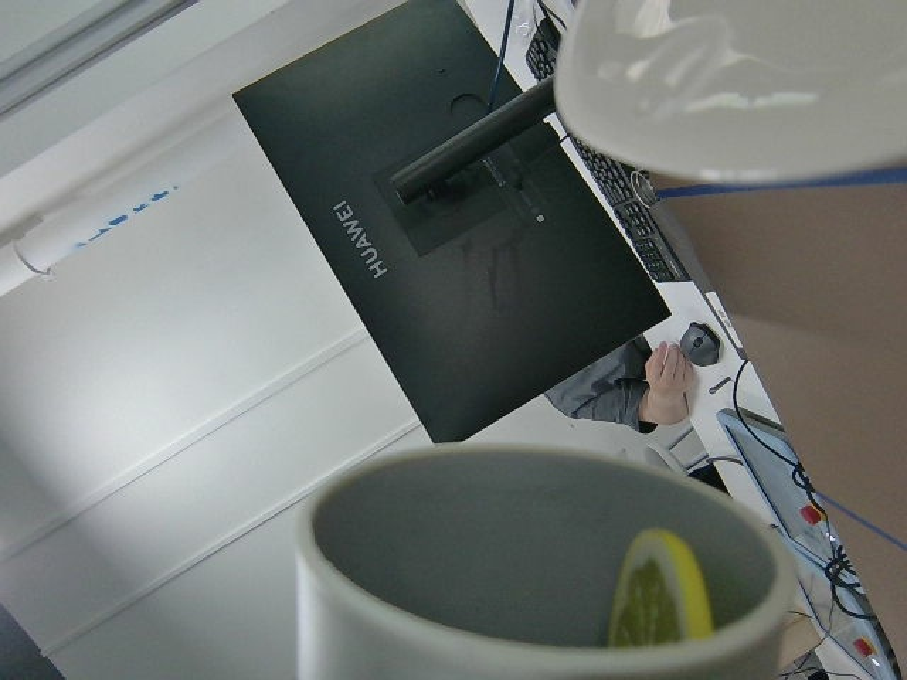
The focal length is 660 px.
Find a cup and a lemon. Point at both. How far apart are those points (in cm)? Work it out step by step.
Cup: at (458, 560), depth ≈ 15.4 cm
Lemon: at (662, 605), depth ≈ 12.5 cm
Gap across the image ≈ 3.9 cm
Depth gap = 15.4 - 12.5 = 2.9 cm
Straight-line distance = √(gap across the image² + depth gap²) = √(3.9² + 2.9²) = 4.9 cm
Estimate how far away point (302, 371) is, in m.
2.569
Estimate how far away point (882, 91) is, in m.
0.154
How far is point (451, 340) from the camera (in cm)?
75.6
